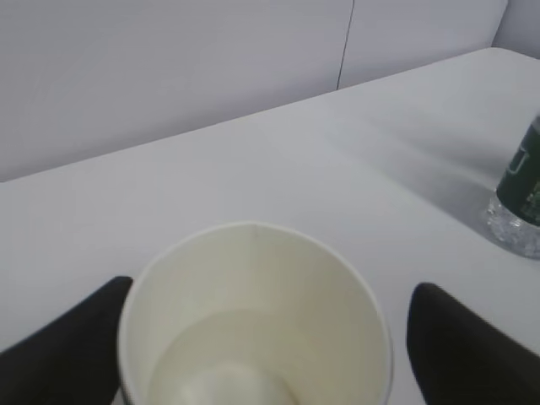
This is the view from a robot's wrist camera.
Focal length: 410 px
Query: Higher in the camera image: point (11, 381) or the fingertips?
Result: In the camera image, the fingertips appear higher than point (11, 381).
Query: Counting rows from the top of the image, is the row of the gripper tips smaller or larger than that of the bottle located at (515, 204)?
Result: The row number is larger for the gripper tips.
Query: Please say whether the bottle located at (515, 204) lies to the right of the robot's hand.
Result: Yes.
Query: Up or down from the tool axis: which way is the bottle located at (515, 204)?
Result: Move the gripper down.
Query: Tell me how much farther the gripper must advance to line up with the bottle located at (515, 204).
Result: Close to 5.9 inches.
